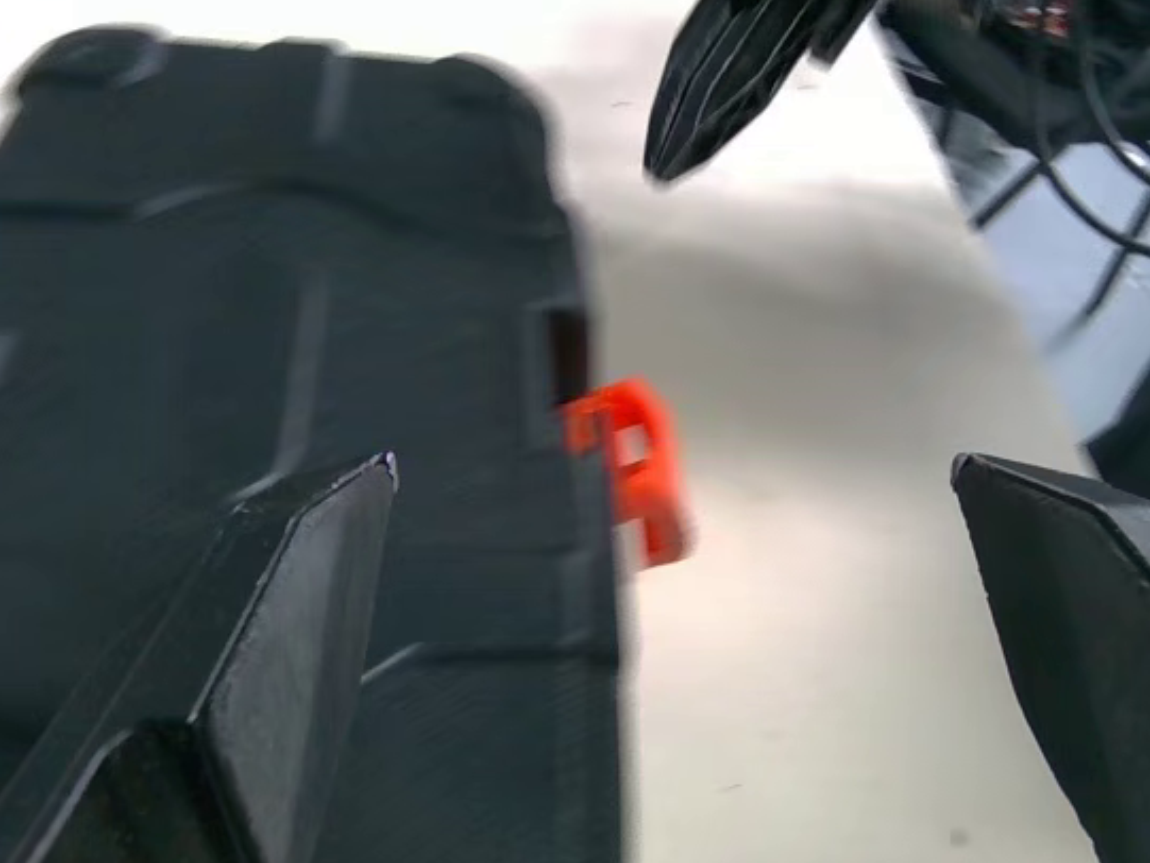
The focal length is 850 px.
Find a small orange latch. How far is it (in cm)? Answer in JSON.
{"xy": [626, 404], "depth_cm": 18.2}
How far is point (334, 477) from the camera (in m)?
0.09
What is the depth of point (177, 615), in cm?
6.4
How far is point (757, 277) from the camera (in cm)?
26.9
